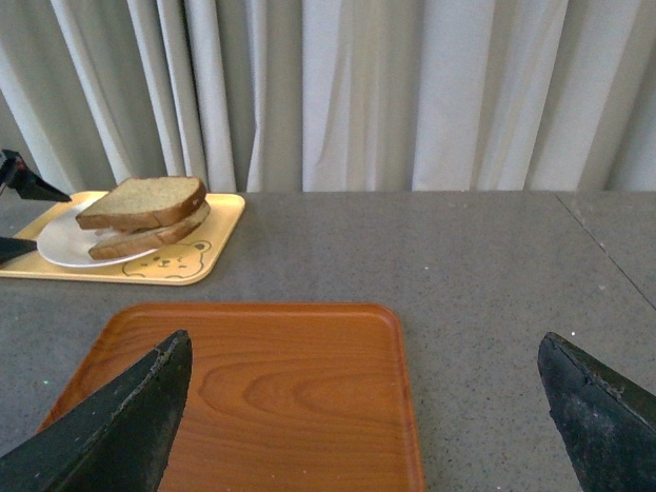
Report the depth value at the spot at (398, 171). [cm] Tell me briefly.

It's about 69.8 cm away.

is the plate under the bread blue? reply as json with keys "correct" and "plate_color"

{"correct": false, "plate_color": "white"}

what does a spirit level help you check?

it shows whether a surface is perfectly horizontal or vertical.

How far into the scene is the spot at (305, 372), counting from the camera? [cm] Tell me briefly.

It's 38.8 cm away.

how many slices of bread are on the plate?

two slices

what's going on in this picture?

a gray tabletop in front of pale curtains holds an empty brown tray and a yellow tray with bread on a white plate, with dark gripper parts showing at the edges.

What is the depth value of the spot at (326, 455)? [cm] Tell me briefly.

That's 32.2 cm.

